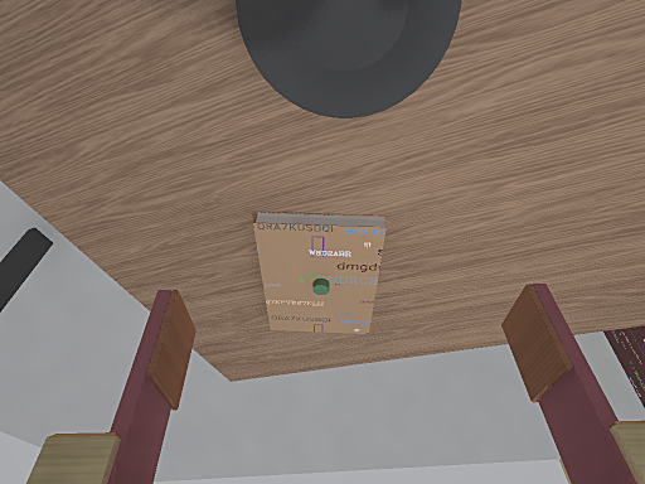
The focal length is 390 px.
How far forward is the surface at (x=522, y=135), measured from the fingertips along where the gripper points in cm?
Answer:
Approximately 25.3 cm.
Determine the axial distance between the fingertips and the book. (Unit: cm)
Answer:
Approximately 24.1 cm.
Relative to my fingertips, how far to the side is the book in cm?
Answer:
Left 0.7 cm.
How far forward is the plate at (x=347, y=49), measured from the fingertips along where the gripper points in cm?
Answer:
Approximately 26.2 cm.
